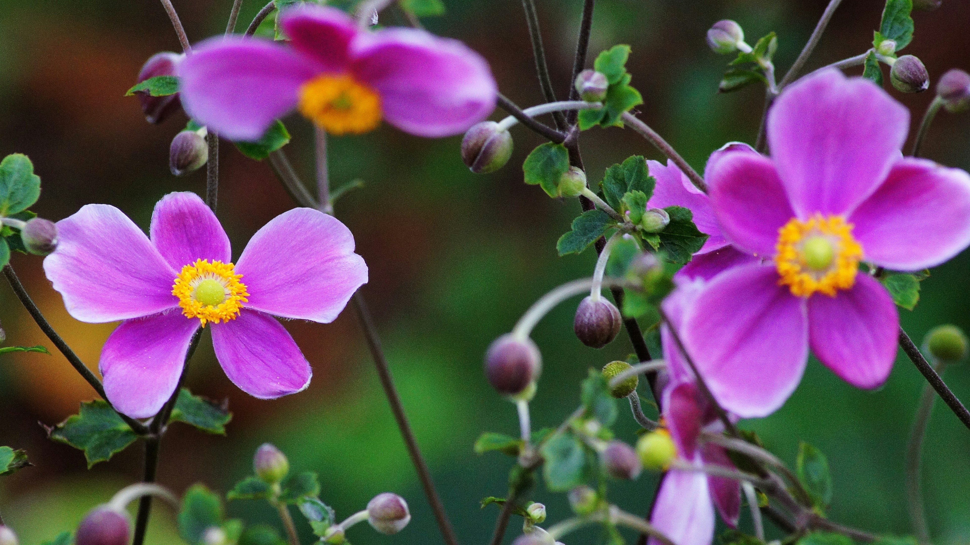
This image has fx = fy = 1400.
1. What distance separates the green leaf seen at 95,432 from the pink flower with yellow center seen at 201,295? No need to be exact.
About 4 centimeters apart.
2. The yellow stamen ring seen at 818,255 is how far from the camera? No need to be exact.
25 centimeters.
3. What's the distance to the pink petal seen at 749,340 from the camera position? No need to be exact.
25 centimeters, roughly.
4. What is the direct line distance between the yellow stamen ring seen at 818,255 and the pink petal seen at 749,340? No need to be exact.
approx 2 centimeters
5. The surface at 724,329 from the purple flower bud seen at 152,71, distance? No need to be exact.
It's about 13 centimeters.
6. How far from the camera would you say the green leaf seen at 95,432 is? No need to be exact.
About 30 centimeters from the camera.
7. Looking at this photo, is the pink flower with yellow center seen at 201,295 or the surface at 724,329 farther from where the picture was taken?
Farther: the pink flower with yellow center seen at 201,295
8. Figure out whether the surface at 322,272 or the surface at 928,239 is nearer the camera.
The surface at 928,239 is closest.
